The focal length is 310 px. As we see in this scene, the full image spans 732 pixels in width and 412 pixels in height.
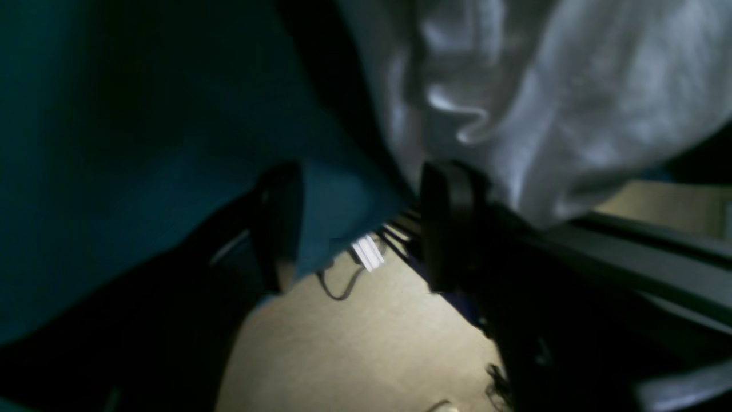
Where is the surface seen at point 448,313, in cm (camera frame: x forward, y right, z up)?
(117.9, 28.8, -39.4)

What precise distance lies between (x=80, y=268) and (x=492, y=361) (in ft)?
5.058

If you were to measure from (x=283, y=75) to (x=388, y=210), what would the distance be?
0.065 meters

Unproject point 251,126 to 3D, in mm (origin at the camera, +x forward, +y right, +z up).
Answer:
(102, -39, 27)

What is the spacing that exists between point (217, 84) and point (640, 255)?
0.210 m

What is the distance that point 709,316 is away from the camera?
0.126 m

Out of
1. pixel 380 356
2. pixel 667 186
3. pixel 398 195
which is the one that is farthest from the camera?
pixel 667 186

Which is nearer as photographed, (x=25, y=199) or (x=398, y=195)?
(x=25, y=199)

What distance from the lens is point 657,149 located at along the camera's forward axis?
0.141 metres

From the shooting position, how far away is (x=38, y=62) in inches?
3.09

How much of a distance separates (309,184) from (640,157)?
149mm

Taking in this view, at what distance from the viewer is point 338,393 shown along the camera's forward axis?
1082mm

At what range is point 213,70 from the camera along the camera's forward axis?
0.093 m

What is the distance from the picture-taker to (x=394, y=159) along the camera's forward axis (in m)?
0.122

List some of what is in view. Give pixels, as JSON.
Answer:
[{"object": "shirt", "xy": [542, 97]}]

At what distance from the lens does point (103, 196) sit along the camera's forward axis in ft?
0.300

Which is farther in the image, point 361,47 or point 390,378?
point 390,378

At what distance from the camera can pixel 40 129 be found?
8.2cm
